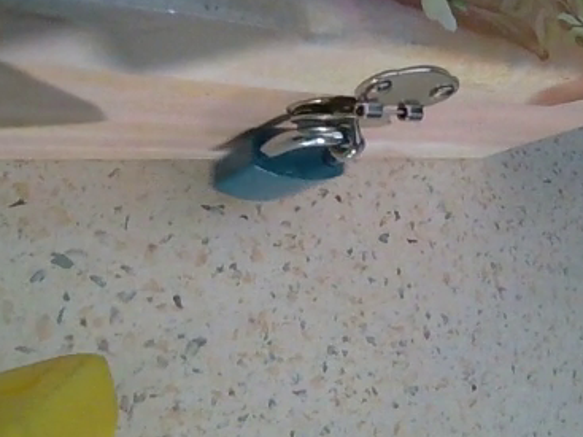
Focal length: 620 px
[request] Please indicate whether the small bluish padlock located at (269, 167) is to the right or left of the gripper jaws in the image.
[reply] Left.
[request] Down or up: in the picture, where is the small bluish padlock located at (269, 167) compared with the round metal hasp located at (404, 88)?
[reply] Down.
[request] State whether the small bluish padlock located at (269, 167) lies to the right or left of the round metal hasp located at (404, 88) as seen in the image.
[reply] Left.
